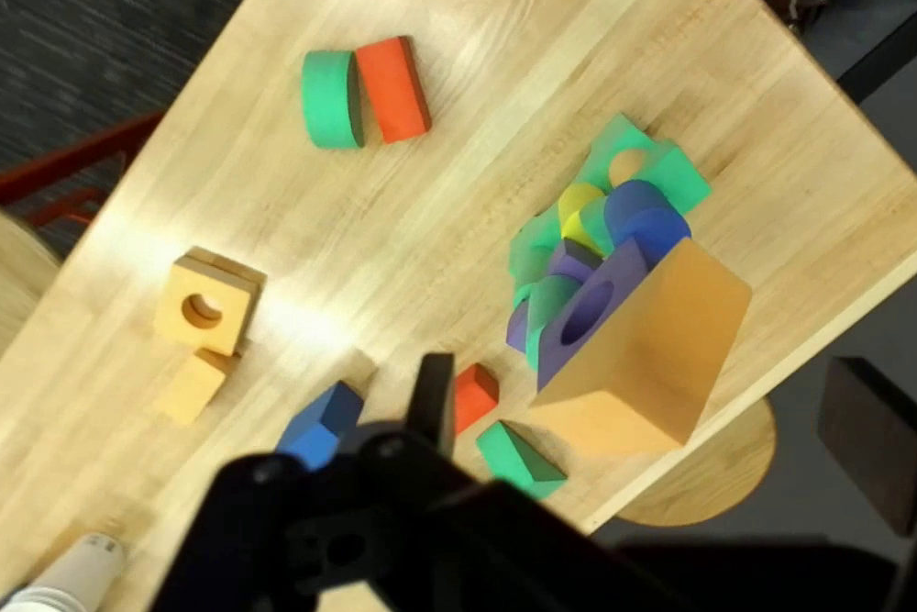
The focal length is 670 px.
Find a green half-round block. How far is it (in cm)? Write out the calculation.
Location: (331, 105)
Edge pixels: (326, 51), (335, 148)
Size in the image = √((335 - 326)² + (148 - 51)²) = 97 px
Physical size ≈ 7.5 cm
Depth = focal length × physical size / size in the image = 670 × 7.5 / 97 = 51.8 cm
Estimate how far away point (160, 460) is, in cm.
72.8
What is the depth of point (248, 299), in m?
0.620
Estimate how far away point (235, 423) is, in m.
0.707
